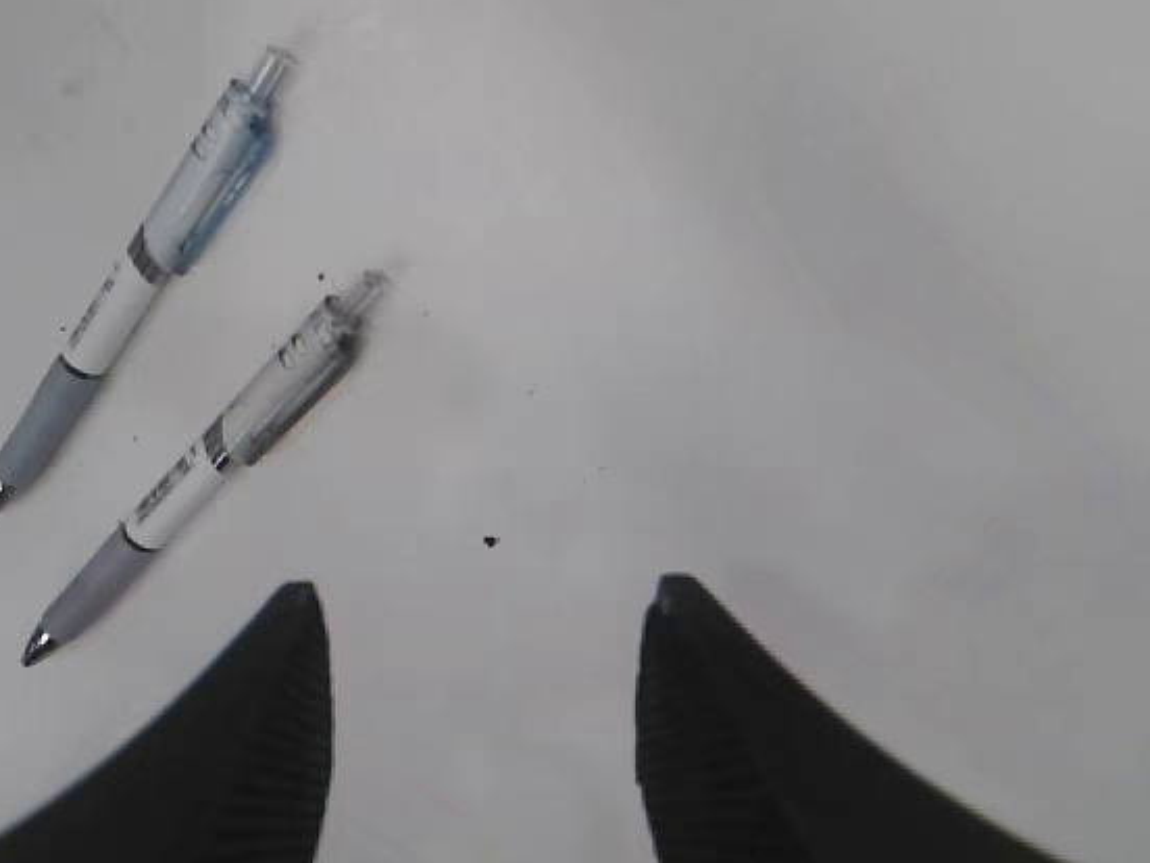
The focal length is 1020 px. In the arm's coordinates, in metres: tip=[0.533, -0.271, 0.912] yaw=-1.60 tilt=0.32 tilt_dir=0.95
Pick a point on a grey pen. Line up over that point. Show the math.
Grey pen: at (313, 359)
Going straight down, the gripper lands at: (610, 377)
Gap right in the image ≈ -0.070 m
Gap up in the image ≈ 0.002 m
Image right, in the arm's axes = (cos(yaw), sin(yaw)) = (cos(-1.60), sin(-1.60)) = (-0.029, -1.000)
Image up, in the arm's axes = (-sin(yaw), cos(yaw)) = (1.000, -0.029)
Move = gap right * image right + gap up * image up = -0.070 * (-0.029, -1.000) + 0.002 * (1.000, -0.029) = (0.004, 0.070) m
New position = tip + move = (0.533, -0.271) + (0.004, 0.070) = (0.537, -0.201) m
Distance to move = sqrt(0.004^2 + 0.070^2) = 0.070 m
Lined up before the move (within 0.02 m)? 0.070 >= 0.02, so no
